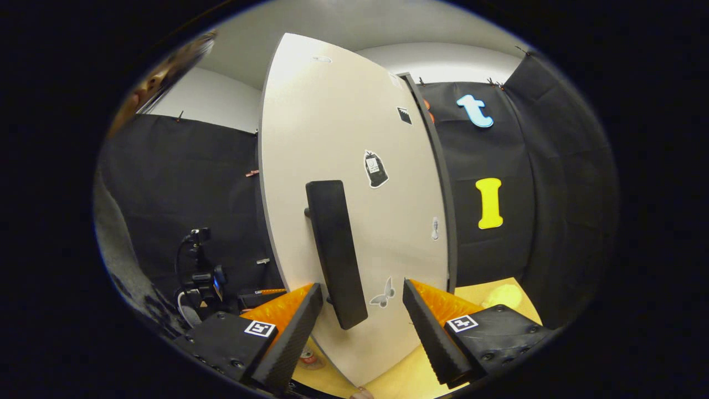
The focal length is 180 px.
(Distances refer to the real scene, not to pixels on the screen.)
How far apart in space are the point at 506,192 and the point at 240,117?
2126 millimetres

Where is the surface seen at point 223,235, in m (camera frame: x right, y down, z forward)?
(-0.911, 0.245, 0.951)

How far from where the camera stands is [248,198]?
115.0 cm

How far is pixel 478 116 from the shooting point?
0.74m

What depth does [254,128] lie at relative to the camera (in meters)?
1.30

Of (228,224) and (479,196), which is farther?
(228,224)

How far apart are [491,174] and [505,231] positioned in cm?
38.8

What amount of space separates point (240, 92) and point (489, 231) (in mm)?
2465

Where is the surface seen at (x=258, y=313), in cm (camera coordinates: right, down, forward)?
(-6.3, 8.1, 8.0)

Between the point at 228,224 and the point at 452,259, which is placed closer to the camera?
the point at 452,259

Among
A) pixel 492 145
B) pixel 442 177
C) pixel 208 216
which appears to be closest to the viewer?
pixel 442 177

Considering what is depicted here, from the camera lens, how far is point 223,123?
1.05m

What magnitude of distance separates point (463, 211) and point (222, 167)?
1613 millimetres

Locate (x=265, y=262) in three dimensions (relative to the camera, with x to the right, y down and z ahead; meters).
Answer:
(-0.680, 0.497, 1.133)

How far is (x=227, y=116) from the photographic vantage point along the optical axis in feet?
3.51

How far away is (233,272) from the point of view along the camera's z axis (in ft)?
3.10

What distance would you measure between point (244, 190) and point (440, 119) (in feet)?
4.68

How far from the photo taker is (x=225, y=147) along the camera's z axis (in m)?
1.02

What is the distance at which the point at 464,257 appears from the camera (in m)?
0.85

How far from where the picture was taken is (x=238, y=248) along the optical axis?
99.9 cm

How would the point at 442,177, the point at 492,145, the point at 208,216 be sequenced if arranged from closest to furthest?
the point at 442,177 < the point at 492,145 < the point at 208,216

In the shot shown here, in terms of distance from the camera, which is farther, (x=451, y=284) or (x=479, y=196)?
(x=479, y=196)

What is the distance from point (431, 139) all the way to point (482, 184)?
688 mm
